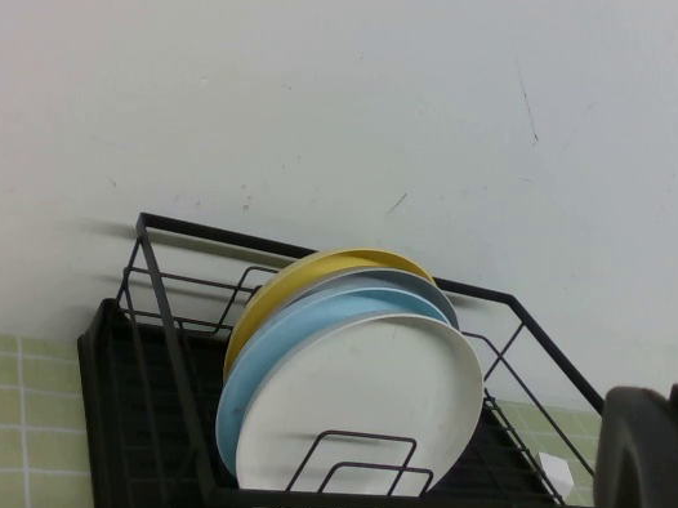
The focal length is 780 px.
Question: Less than 50 inches from the camera: is that where the plate at <357, 422> is?
a. Yes
b. No
Answer: a

Question: Which one is less deep in the scene, point <281, 199> or point <335, 383>?
a. point <335, 383>
b. point <281, 199>
Answer: a

Question: please estimate depth for point <490, 75>
a. 13.5 inches
b. 58.5 inches
c. 6.5 inches
d. 28.1 inches
Answer: d

Question: distance camera point <81, 294>
a. 47.4 inches
b. 28.3 inches
Answer: b

Question: Could you estimate how far point <436, 182> is from the camera?
a. 57.3 inches
b. 16.2 inches
c. 30.4 inches
Answer: c

Question: From where the camera stands, is point <290, 499> or point <348, 418> closer?
a. point <290, 499>
b. point <348, 418>
Answer: a

Question: How far does point <81, 294> sit from the plate at <357, 422>?
a. 11.3 inches
b. 6.5 inches
Answer: a

